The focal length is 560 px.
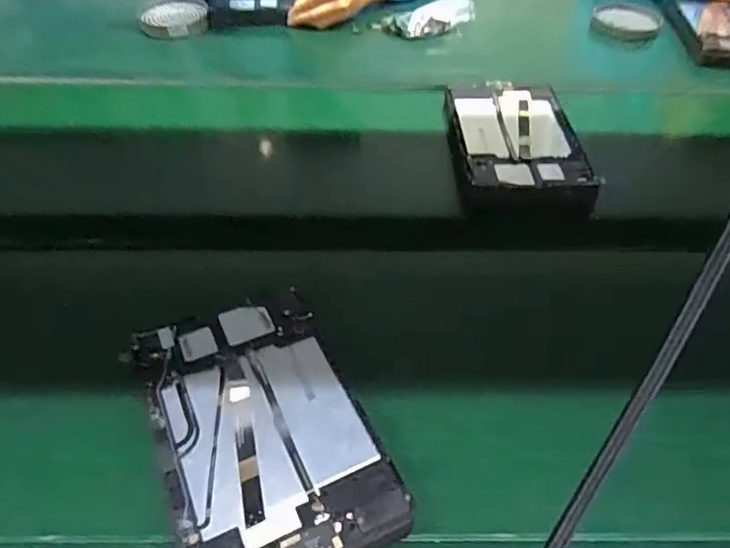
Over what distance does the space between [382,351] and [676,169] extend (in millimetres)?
592

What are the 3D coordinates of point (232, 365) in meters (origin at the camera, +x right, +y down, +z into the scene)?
(-0.111, 0.076, 0.473)

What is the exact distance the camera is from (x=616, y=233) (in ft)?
2.07

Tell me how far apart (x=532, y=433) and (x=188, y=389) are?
0.31 meters

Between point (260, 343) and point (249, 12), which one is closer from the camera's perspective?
point (260, 343)

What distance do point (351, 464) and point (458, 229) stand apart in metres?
0.34

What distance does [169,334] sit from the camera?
500mm

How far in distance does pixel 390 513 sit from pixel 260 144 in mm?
880

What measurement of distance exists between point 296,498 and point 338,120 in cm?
82.1

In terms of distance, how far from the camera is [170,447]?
42.2 cm

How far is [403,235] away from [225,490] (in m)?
0.36

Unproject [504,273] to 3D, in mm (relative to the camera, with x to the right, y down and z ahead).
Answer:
(164, -1, 657)

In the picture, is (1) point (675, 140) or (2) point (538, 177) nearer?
(2) point (538, 177)

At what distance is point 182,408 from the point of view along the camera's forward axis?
0.45 m

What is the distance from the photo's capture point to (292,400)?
1.463ft

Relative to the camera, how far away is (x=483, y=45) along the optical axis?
3.094 feet

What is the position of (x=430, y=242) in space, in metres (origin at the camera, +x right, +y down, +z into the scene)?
(0.078, -0.038, 0.664)

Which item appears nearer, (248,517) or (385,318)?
(248,517)

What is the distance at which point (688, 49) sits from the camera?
2.991 ft

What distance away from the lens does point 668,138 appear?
87.9 cm

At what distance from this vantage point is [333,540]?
37.3cm

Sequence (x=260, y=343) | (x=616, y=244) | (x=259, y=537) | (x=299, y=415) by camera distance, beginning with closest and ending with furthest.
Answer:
(x=259, y=537)
(x=299, y=415)
(x=260, y=343)
(x=616, y=244)

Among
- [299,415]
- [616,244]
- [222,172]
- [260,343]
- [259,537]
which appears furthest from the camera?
[222,172]
